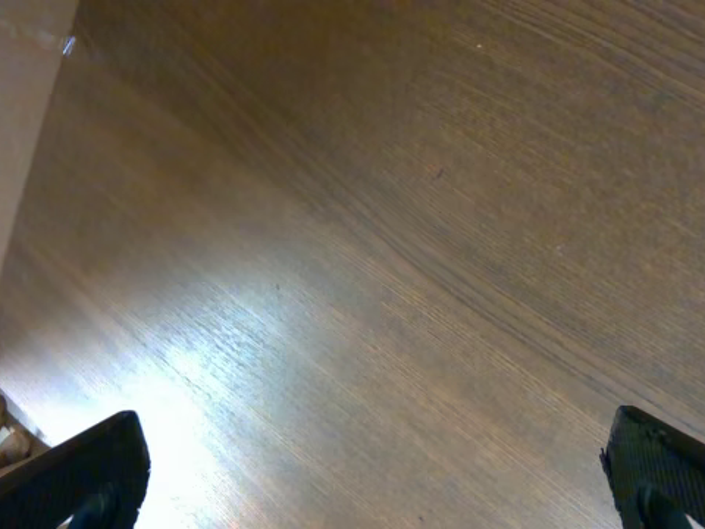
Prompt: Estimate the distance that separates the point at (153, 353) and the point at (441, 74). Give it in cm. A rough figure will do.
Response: Close to 34 centimeters.

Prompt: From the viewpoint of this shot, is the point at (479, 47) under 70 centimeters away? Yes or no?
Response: Yes

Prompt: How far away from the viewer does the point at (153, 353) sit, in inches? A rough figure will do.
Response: The depth is 18 inches.

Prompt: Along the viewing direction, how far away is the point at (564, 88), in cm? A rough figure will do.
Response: 27 centimeters.

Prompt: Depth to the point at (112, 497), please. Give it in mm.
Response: About 86 millimeters from the camera.

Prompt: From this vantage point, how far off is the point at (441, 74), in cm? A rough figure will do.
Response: 30 centimeters from the camera.

